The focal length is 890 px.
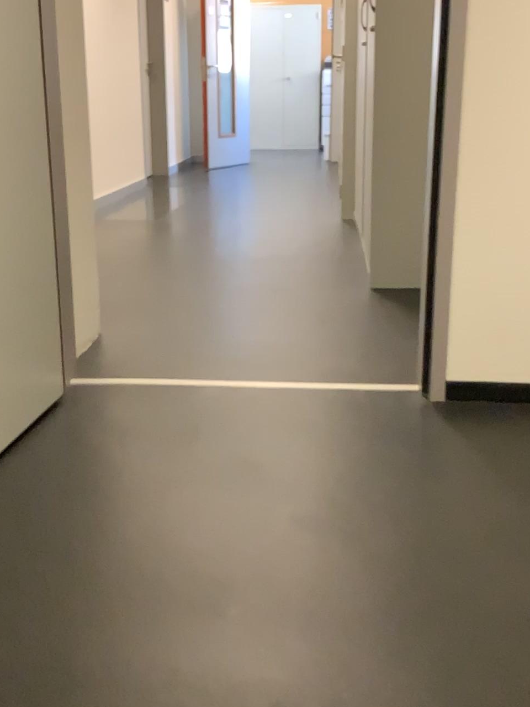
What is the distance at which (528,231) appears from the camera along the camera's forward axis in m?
2.04

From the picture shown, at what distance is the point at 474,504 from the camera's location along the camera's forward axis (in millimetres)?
1620

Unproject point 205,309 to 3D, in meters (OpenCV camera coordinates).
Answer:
(-0.21, -0.15, 3.08)

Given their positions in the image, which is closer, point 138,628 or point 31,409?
point 138,628

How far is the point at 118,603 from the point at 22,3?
1.29m

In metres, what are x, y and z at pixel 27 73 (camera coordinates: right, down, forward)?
(-0.52, -0.61, 1.91)

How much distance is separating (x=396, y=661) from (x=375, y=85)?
2.59 m

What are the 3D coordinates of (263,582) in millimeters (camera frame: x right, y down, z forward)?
(-3, 346, 1358)

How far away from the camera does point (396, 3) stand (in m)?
3.22

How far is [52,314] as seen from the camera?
2144 millimetres

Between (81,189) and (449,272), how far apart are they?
1.07 metres

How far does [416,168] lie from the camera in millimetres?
3298

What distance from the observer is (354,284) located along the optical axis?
3462 millimetres

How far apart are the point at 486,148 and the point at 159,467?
3.33 ft

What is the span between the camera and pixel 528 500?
164 centimetres

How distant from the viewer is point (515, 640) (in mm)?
1222

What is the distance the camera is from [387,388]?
2241mm

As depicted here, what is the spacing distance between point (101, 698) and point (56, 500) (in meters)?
0.58

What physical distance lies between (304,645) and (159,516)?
45 cm

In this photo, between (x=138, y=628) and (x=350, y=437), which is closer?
(x=138, y=628)
